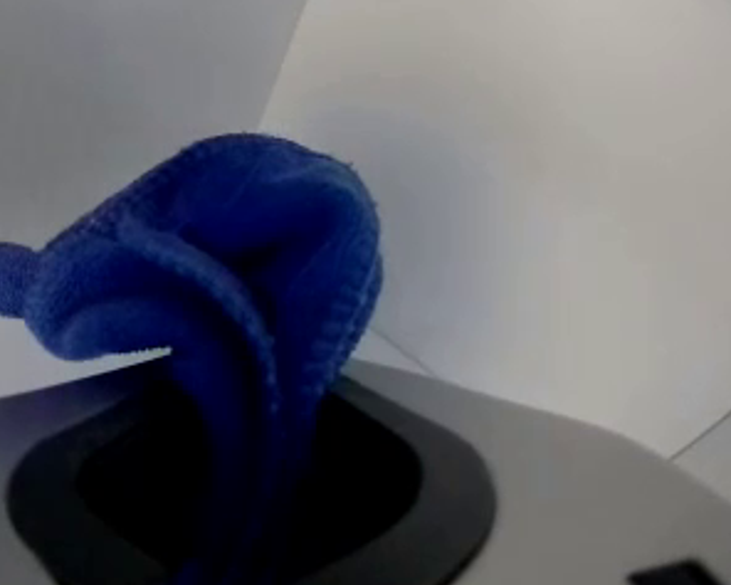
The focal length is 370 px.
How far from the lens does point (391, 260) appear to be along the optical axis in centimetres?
17.0

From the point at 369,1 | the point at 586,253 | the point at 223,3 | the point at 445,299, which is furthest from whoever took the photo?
the point at 445,299

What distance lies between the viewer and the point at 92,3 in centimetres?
5.4

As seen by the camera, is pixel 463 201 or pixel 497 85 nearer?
pixel 497 85

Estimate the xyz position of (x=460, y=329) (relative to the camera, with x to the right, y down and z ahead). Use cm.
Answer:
(4.2, 1.7, 17.4)

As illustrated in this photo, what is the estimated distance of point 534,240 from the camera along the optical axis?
14.3cm

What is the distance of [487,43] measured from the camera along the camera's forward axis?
0.370 ft

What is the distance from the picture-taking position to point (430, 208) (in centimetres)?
15.2

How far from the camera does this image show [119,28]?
0.066 meters

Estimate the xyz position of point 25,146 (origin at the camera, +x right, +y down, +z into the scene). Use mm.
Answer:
(-88, -33, 66)

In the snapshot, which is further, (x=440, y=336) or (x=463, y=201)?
(x=440, y=336)

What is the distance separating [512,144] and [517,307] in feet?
0.214

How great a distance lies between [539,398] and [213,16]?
204mm

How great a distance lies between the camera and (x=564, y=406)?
0.174 meters

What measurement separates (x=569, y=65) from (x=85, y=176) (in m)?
0.165

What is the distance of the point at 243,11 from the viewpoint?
9.9 centimetres
